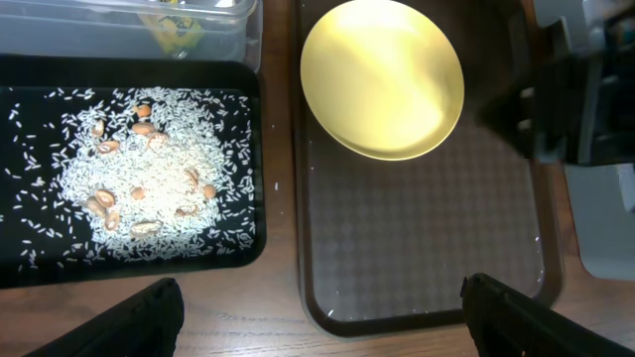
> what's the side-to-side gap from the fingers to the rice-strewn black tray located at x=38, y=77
Left 0.251 meters.
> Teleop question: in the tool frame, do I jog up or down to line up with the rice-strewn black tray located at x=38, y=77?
Up.
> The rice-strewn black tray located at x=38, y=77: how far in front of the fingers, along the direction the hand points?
Approximately 0.224 meters.
